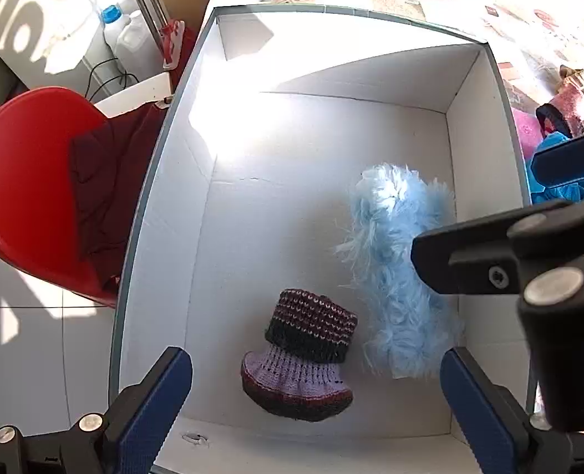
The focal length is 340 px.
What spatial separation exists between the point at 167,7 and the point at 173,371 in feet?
3.748

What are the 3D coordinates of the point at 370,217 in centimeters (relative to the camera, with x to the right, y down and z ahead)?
(4.8, -1.2, 20.5)

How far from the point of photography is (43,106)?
408mm

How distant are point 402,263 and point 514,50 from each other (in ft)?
1.156

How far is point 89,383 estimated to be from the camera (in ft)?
2.431

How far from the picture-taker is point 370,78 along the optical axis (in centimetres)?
26.1

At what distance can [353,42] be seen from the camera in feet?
0.744

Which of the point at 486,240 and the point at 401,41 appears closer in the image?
the point at 486,240

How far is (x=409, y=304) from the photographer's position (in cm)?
19.4

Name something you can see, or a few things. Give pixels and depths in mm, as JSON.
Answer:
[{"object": "red round chair", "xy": [25, 190], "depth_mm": 400}, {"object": "knitted purple-and-maroon hat", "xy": [304, 363], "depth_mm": 182}, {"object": "white cardboard box", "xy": [157, 225], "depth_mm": 176}, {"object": "dark maroon garment", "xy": [107, 174], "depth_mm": 520}]

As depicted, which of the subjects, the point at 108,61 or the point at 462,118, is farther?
the point at 108,61

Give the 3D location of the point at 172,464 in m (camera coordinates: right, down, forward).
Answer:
(-0.059, 0.106, 0.128)

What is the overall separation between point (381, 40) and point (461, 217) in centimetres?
15.0

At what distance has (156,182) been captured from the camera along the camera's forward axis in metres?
0.169

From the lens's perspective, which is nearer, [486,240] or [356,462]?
[486,240]

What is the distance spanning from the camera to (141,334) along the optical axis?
16.1 centimetres

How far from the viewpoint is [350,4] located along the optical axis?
33.4cm

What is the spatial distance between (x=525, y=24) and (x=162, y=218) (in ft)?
1.739
